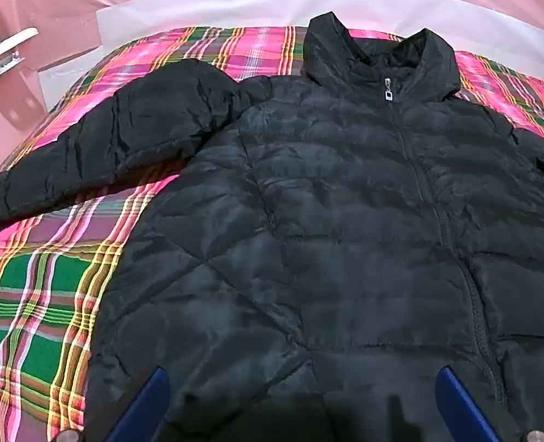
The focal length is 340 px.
1. Compare the depth of the point at 244,194 and the point at 445,167. Which is farther?
Farther: the point at 445,167
2. The point at 45,251 is how far from the camera in inches?
10.2 inches, roughly.
3. distance camera the point at 15,280
[inches]
The camera is 9.5 inches from the point at 15,280.
4. From the camera's point of view, which is nearer: the point at 277,50 or the point at 249,279?
I'd say the point at 249,279.
5. How far away from the viewer does the point at 471,338 sit in inches?
Around 6.7 inches.
